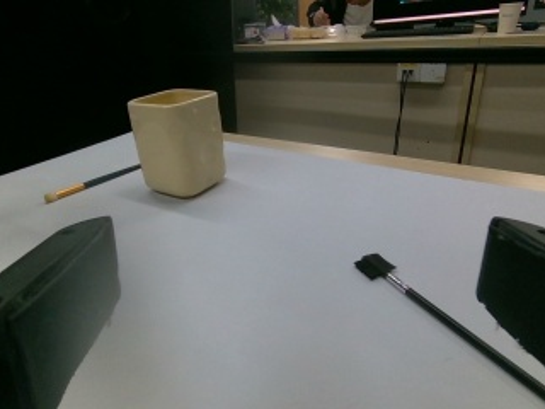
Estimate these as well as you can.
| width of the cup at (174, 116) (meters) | 0.10 |
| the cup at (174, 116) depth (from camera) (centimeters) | 38 |
